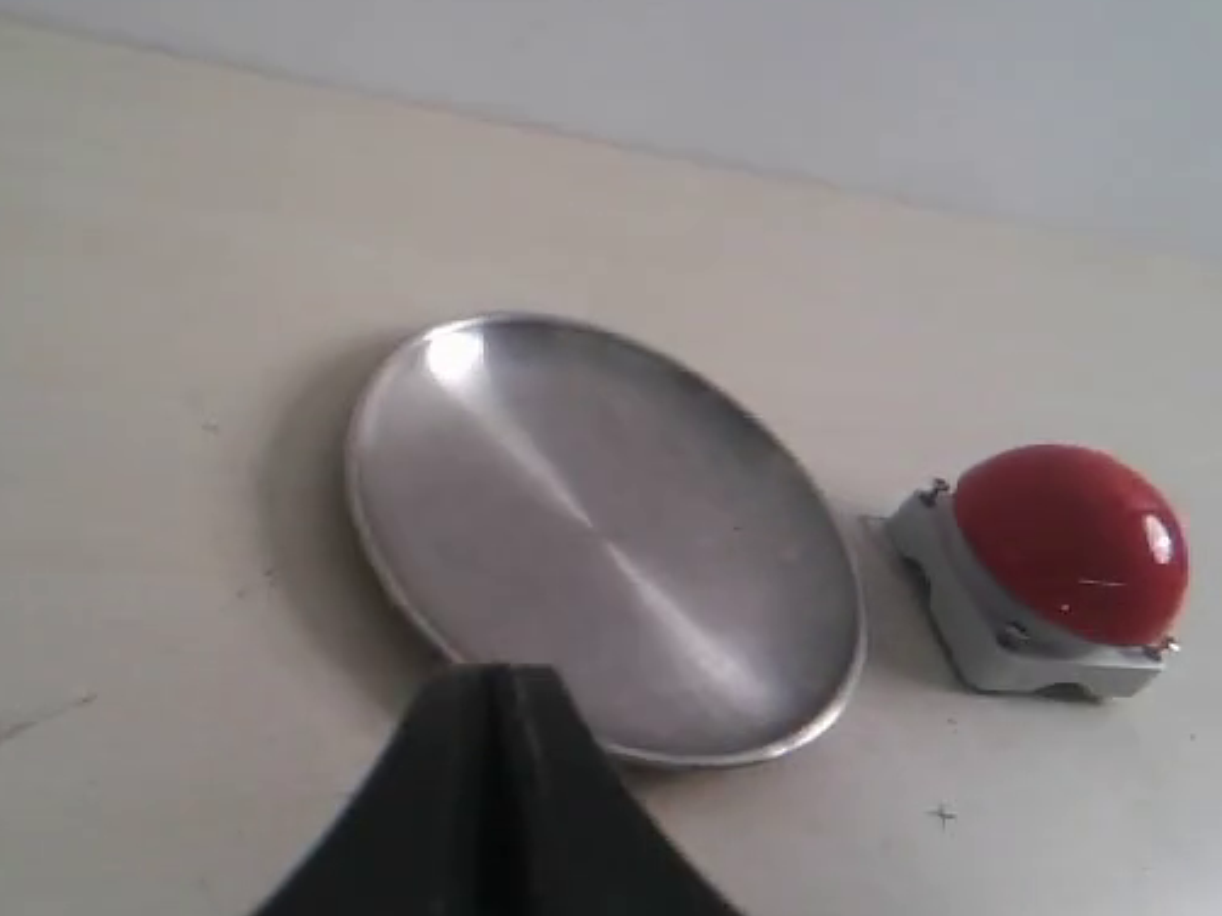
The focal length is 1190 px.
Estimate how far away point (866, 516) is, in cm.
49.7
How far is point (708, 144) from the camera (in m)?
0.665
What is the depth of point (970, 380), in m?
0.604
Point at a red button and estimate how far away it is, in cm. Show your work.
Position in the image: (1077, 535)
Edge pixels: (1036, 612), (1112, 459)
Apparent size = √((1112 − 1036)² + (612 − 459)²) = 171 px
Real size ≈ 6.6 cm
Depth = focal length × real size ÷ apparent size = 1190 × 6.6 ÷ 171 = 45.9 cm
